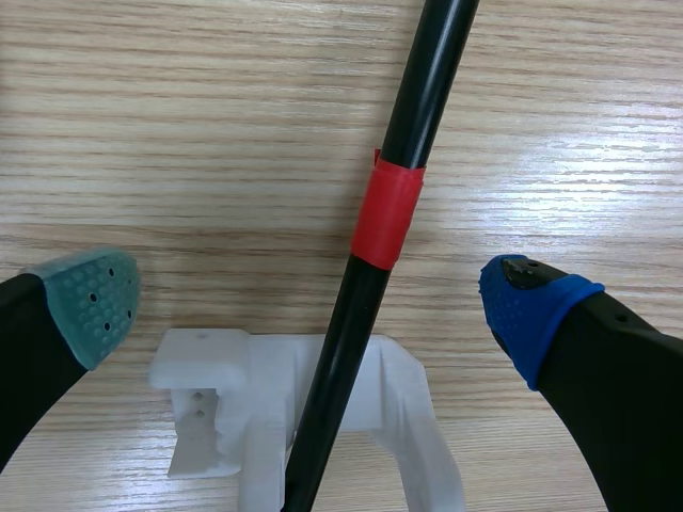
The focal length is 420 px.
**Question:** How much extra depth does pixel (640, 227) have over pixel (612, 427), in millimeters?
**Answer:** Approx. 79 mm.

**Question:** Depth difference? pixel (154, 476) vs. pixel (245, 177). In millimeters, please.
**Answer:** Approx. 49 mm.

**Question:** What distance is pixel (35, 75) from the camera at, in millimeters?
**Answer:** Approx. 108 mm.

